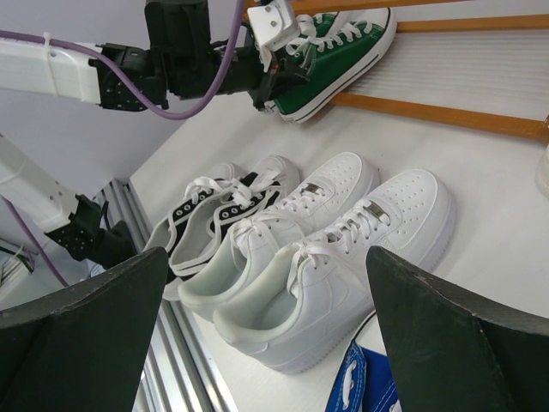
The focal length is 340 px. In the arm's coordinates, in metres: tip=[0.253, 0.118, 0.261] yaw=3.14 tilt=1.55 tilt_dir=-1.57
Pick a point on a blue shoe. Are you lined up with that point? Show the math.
Blue shoe: at (363, 388)
Going straight down, the gripper lands at: (393, 372)
Error right in the picture ≈ -0.019 m
Error up in the picture ≈ -0.019 m
Picture right, in the arm's axes = (cos(yaw), sin(yaw)) = (cos(3.14), sin(3.14)) = (-1.000, 0.002)
Picture up, in the arm's axes = (-sin(yaw), cos(yaw)) = (-0.002, -1.000)
Move = error right * picture right + error up * picture up = -0.019 * (-1.000, 0.002) + (-0.019) * (-0.002, -1.000) = (0.019, 0.019) m
New position = tip + move = (0.253, 0.118) + (0.019, 0.019) = (0.272, 0.137) m
Length of the move = sqrt(0.019^2 + 0.019^2) = 0.027 m
Lined up (within 0.02 m)? 0.027 >= 0.02, so no
